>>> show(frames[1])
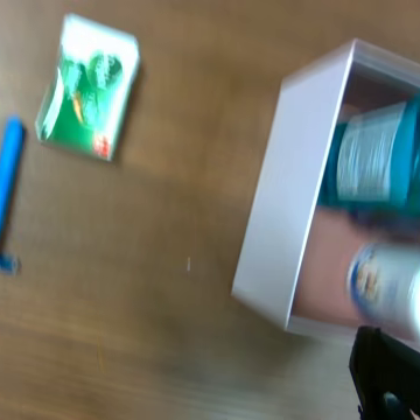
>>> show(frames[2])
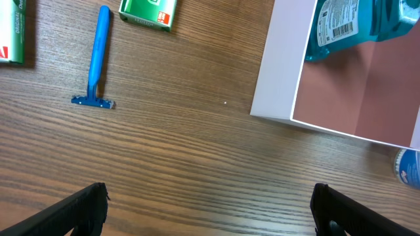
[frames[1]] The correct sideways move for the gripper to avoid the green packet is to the right.
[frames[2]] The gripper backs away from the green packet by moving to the right.
